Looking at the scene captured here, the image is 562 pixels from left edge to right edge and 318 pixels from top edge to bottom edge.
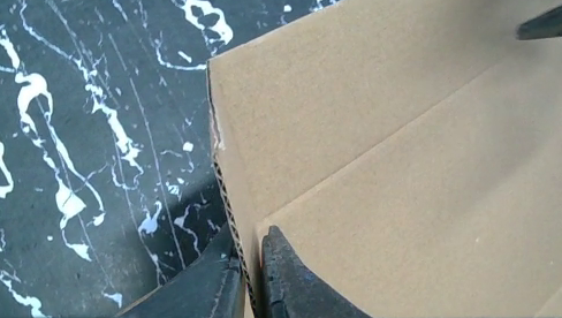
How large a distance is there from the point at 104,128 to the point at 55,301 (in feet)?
0.348

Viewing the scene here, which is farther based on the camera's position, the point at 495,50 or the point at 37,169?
the point at 37,169

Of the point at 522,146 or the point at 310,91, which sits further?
the point at 522,146

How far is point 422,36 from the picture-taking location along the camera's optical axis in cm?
21.0

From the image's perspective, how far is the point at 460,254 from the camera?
25.1cm

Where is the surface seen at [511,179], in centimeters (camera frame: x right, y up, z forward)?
(12.3, -1.1, 27.0)

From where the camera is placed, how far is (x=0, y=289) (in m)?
0.260

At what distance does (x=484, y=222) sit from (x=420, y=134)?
75mm

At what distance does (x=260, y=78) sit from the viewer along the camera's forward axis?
16.8 cm

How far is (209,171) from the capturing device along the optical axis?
31.9 centimetres

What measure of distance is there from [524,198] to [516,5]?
10.5cm

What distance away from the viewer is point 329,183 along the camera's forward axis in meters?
0.193

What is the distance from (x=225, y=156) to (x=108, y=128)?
0.184m

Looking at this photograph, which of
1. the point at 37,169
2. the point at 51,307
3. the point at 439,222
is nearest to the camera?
the point at 439,222

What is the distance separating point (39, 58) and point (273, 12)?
0.166m

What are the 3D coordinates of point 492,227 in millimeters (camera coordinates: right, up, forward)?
(111, -36, 265)

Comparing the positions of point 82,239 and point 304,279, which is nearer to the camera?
point 304,279

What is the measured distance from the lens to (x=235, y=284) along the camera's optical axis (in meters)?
0.111

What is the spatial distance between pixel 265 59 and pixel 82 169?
175mm

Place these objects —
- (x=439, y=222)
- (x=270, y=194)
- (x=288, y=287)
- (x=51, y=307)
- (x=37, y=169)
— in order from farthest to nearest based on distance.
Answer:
(x=37, y=169) > (x=51, y=307) > (x=439, y=222) > (x=270, y=194) > (x=288, y=287)

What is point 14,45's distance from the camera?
1.000 ft

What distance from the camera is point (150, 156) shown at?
1.016 ft

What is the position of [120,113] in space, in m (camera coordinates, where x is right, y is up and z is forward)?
(-0.102, 0.029, 0.313)
